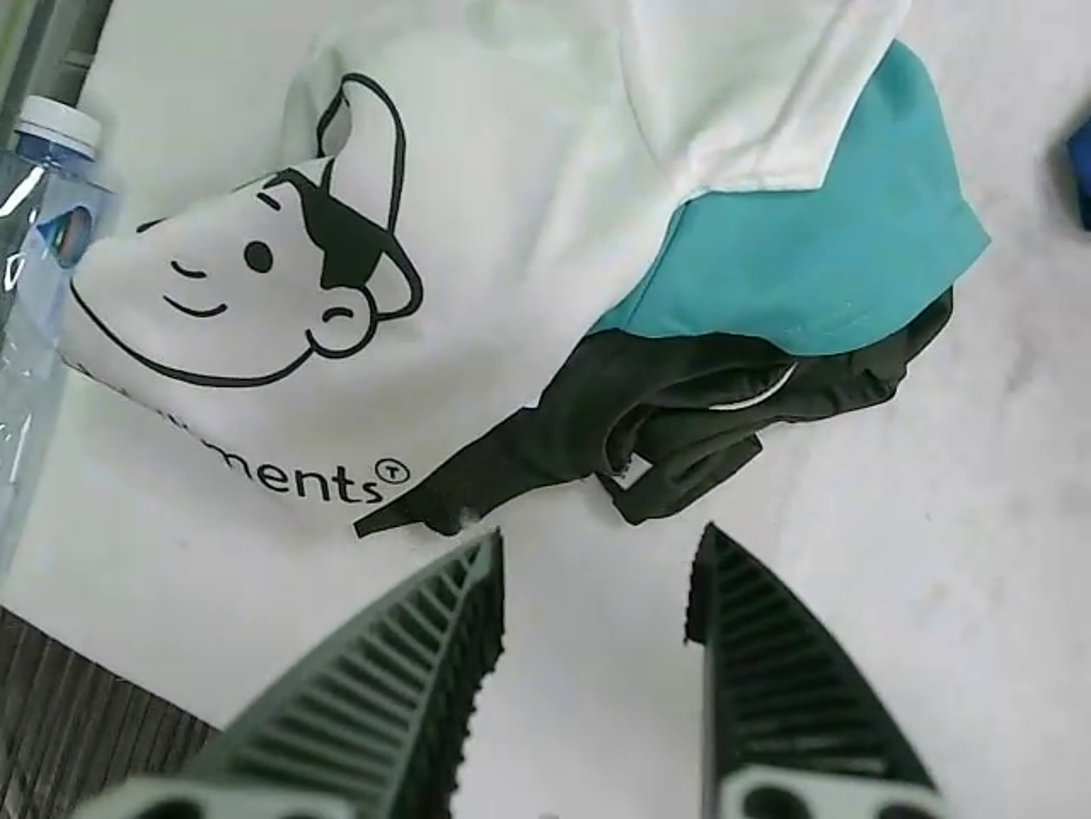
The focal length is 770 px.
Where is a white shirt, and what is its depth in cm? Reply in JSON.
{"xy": [479, 205], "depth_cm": 22.5}
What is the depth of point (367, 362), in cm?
24.1
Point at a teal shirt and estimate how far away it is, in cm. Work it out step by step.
Pixel: (802, 239)
Endpoints: (752, 191), (869, 342)
Size in pixels = sqrt((869 - 752)^2 + (342 - 191)^2) = 191 px
True size: about 5.7 cm
Distance from the camera = focal length * true size / size in pixels = 770 * 5.7 / 191 = 23.0 cm
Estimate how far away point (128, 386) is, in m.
0.264
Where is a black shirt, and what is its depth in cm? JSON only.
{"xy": [682, 412], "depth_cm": 26.2}
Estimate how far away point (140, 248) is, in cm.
23.9
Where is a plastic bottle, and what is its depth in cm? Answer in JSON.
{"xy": [34, 256], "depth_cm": 36.2}
